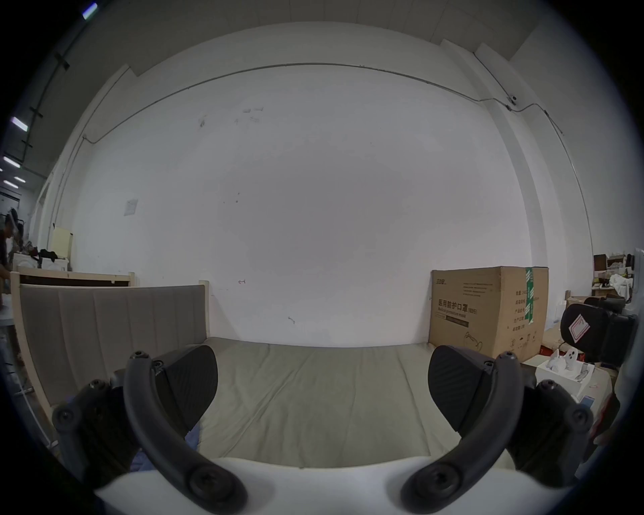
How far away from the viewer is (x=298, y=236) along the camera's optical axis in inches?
46.60

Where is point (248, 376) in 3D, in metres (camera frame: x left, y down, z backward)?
(0.315, 0.499, -0.670)

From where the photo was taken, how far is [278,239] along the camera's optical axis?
118.1cm

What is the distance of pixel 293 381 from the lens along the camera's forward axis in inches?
26.50

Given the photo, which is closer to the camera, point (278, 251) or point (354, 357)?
point (354, 357)

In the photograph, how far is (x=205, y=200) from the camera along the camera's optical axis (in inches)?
47.49

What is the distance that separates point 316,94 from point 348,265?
61.38 inches

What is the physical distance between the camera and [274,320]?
1.13 meters

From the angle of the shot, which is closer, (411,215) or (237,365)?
(237,365)

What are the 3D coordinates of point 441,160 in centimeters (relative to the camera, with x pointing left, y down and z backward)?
(-98.5, -81.2, -123.7)

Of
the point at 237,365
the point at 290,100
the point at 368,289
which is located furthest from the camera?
the point at 290,100

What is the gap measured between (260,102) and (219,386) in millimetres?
2069

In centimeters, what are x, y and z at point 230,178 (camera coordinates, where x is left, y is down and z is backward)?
(67.6, -58.9, -122.3)

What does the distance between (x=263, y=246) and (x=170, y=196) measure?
992 millimetres

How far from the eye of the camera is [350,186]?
121.8 cm

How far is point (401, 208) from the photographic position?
1.20 m

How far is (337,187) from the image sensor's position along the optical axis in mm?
1217

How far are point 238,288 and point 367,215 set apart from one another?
96.2 centimetres

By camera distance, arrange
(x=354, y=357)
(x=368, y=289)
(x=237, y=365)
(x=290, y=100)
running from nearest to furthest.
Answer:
(x=237, y=365), (x=354, y=357), (x=368, y=289), (x=290, y=100)

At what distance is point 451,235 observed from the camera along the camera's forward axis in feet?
3.88

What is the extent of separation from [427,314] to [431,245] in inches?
18.54

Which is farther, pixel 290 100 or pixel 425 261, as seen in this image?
pixel 290 100

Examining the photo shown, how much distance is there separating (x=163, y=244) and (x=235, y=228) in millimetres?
690
